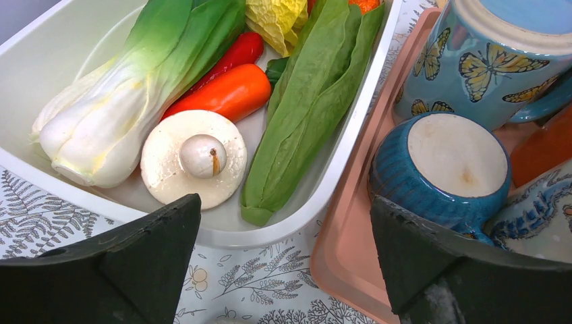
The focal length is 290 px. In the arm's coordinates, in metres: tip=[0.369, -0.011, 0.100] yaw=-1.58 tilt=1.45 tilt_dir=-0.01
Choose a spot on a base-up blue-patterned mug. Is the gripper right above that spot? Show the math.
Base-up blue-patterned mug: at (440, 169)
Going straight down, the gripper lands at: (282, 252)
Offset right in the image: about 0.094 m
Offset up in the image: about 0.027 m
Image right, in the arm's axes = (cos(yaw), sin(yaw)) = (cos(-1.58), sin(-1.58)) = (-0.009, -1.000)
Image up, in the arm's axes = (-sin(yaw), cos(yaw)) = (1.000, -0.009)
Move = offset right * image right + offset up * image up = 0.094 * (-0.009, -1.000) + 0.027 * (1.000, -0.009) = (0.026, -0.094) m
New position = tip + move = (0.369, -0.011) + (0.026, -0.094) = (0.395, -0.105) m
Distance to move = sqrt(0.026^2 + (-0.094)^2) = 0.098 m
Lined up (within 0.02 m)? 0.098 >= 0.02, so no
